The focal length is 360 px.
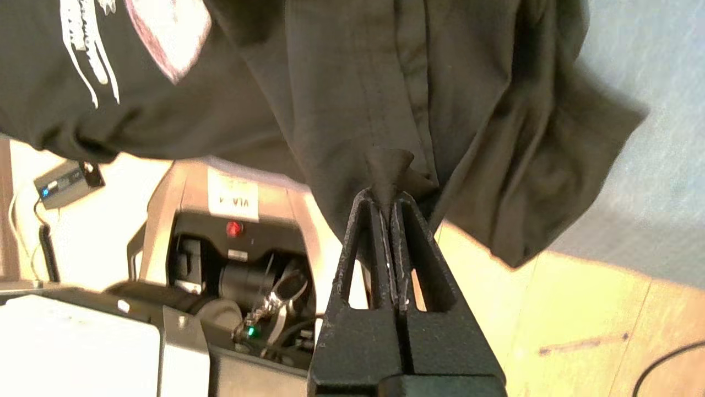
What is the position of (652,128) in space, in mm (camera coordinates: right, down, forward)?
(139, -33, 162)

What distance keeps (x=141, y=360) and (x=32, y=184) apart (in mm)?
999

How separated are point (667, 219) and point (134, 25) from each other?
12.43 inches

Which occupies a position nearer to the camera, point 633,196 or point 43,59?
point 633,196

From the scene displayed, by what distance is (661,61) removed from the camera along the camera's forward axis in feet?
0.51

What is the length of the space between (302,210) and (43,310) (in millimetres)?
324

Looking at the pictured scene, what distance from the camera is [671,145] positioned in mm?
160

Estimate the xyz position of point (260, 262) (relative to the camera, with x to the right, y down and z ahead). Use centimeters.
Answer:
(-16.2, 11.3, 63.3)

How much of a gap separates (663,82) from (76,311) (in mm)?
507

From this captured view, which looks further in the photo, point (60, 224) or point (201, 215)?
point (60, 224)

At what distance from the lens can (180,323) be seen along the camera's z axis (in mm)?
368

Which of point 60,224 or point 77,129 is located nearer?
point 77,129

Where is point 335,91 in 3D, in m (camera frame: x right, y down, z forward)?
(-0.007, -0.043, 0.144)

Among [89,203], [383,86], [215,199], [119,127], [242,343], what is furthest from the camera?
[89,203]

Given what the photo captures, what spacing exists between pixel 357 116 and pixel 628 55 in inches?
5.05

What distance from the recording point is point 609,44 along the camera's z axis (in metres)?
0.16

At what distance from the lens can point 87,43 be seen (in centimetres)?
23.7

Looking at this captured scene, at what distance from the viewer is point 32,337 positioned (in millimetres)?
338

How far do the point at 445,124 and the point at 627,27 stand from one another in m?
0.10

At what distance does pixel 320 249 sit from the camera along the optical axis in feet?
1.85

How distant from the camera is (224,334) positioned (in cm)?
35.2

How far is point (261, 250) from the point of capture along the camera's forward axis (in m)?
0.60

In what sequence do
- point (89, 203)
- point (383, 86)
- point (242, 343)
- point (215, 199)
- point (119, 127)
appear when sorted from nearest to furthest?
point (383, 86) → point (119, 127) → point (242, 343) → point (215, 199) → point (89, 203)
